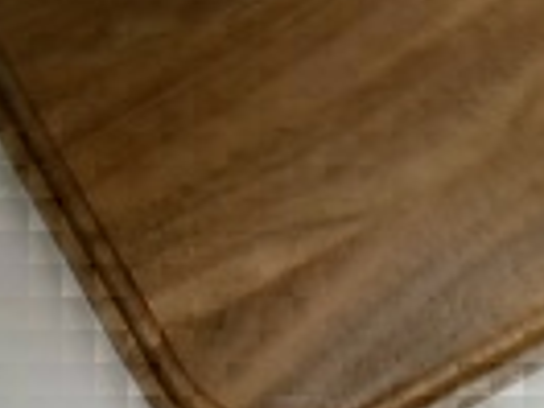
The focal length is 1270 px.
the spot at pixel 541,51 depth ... 0.420 meters.
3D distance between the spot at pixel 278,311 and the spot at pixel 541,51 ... 0.122 meters.
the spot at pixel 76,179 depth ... 0.419 meters.
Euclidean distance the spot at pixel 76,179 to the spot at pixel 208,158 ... 0.044 meters.
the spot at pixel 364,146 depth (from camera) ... 0.418 meters.
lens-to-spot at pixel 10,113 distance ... 0.425 meters.
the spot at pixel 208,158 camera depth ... 0.419 meters.
